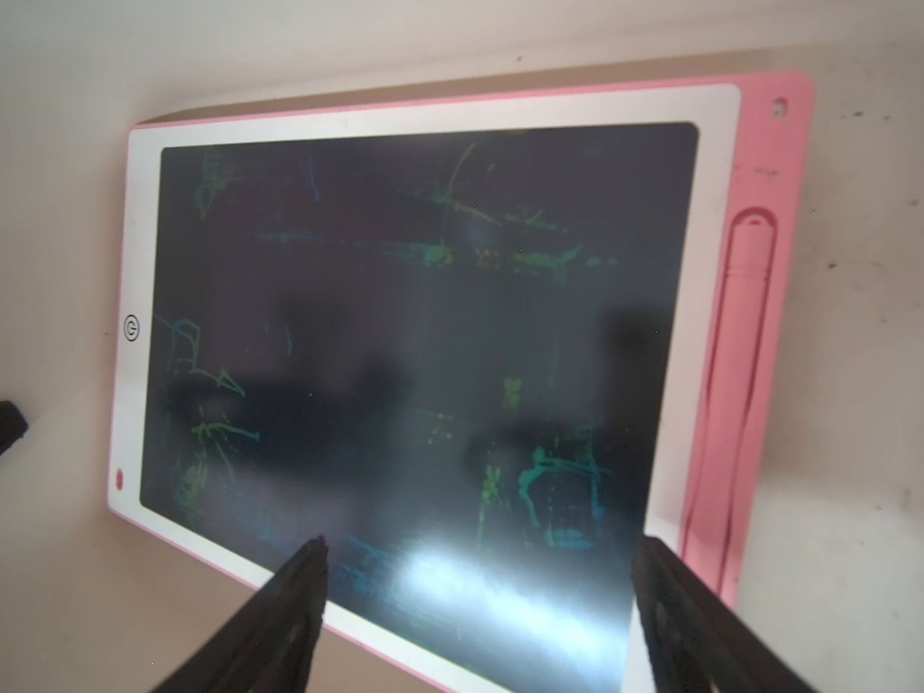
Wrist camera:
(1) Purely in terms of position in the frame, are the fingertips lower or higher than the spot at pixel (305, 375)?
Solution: lower
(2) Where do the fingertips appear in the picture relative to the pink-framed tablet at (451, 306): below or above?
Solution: below
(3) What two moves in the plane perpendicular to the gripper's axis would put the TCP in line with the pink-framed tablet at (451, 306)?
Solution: left by 1.0 cm, then up by 3.9 cm
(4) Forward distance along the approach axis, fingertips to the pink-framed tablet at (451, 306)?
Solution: roughly 5.9 cm
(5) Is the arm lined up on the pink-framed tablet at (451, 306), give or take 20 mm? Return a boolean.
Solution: false
